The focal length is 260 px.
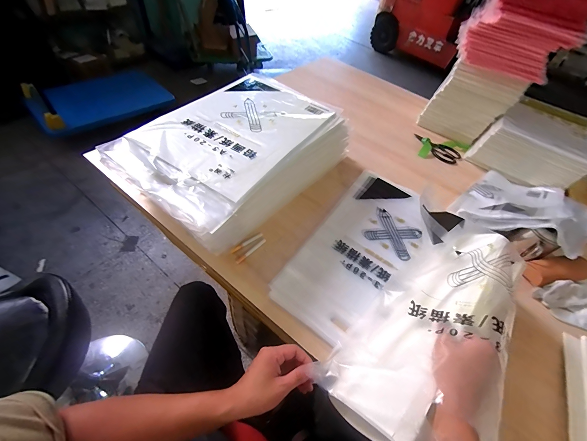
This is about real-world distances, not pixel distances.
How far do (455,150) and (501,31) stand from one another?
34.3 cm

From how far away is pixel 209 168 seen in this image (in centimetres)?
49.7

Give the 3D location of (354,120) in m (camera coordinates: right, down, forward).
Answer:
(0.211, -0.348, 0.899)

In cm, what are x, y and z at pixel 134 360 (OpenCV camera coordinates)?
(-68.2, 59.8, 111.1)

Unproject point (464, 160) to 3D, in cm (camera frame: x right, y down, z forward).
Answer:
(58.7, -20.8, 89.0)

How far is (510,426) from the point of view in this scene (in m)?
0.436

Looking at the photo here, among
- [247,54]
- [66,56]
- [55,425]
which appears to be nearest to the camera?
[55,425]

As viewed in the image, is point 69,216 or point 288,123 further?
point 69,216

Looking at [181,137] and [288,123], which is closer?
[181,137]

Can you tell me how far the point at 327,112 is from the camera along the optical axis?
687 mm

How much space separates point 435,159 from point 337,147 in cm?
40.9

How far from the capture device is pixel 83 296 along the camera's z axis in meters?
1.199

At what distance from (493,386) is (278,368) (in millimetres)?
268

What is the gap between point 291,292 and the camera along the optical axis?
1.716 ft

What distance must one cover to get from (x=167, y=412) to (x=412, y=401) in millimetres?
321

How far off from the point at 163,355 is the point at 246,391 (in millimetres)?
371

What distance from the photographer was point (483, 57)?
2.537ft

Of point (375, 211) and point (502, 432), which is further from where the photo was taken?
point (375, 211)

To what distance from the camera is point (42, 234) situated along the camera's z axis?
1.358m

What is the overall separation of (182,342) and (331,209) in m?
0.504

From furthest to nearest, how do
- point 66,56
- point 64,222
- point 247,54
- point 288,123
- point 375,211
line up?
point 247,54 → point 66,56 → point 64,222 → point 375,211 → point 288,123

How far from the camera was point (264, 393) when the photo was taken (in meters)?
0.356

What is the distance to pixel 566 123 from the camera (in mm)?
876
